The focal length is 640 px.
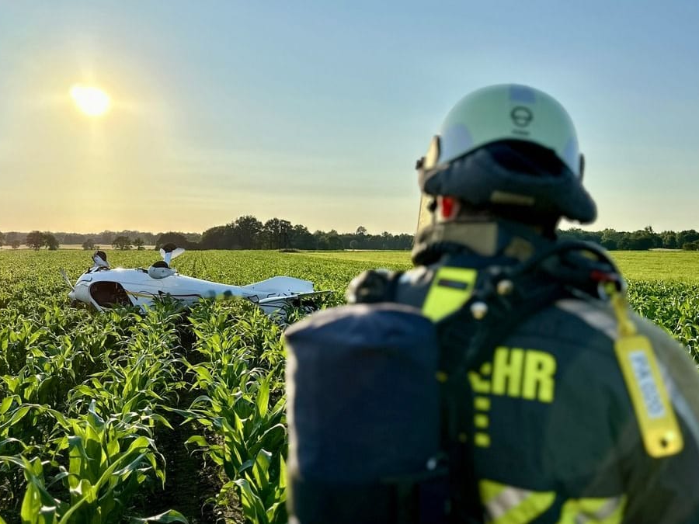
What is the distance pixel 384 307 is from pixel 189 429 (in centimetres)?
643

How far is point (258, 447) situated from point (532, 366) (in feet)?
11.2

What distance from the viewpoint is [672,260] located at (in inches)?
1989

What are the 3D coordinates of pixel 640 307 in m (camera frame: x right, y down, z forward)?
(6.12, 0.95, 13.09)

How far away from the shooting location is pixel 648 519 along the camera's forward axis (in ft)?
3.84

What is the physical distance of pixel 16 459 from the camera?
3545 mm

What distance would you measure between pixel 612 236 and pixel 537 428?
81509mm

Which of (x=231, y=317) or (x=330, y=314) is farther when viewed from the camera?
(x=231, y=317)

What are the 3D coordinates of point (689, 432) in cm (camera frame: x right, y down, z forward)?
(62, 31, 113)

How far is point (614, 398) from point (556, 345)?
0.47 feet

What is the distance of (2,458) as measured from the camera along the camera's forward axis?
3.54 meters

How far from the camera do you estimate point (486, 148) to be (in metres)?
1.47

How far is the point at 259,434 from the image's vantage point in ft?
14.8

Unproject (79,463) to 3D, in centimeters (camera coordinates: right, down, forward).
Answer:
(-155, 116, 374)

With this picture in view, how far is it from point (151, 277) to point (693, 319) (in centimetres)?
1092

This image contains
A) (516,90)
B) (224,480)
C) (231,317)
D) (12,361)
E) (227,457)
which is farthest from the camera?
(231,317)

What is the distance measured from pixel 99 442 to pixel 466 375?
337 centimetres

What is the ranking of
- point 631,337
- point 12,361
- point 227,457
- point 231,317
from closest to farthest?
point 631,337 < point 227,457 < point 12,361 < point 231,317

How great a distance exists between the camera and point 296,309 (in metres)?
11.4

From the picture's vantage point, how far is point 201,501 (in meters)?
5.32

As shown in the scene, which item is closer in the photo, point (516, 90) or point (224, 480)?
point (516, 90)

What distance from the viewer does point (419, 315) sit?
4.07 feet
